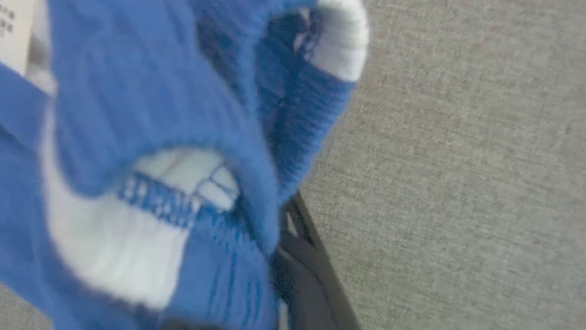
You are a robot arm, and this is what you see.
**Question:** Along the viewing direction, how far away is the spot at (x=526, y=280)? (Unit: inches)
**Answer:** about 4.7 in

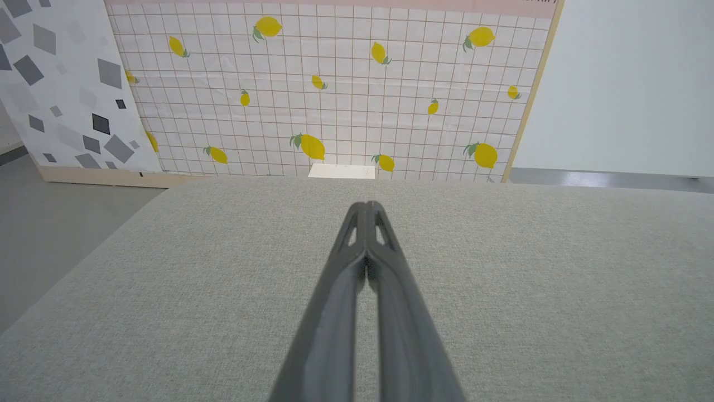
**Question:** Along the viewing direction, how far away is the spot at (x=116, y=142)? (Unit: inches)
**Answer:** about 38.1 in

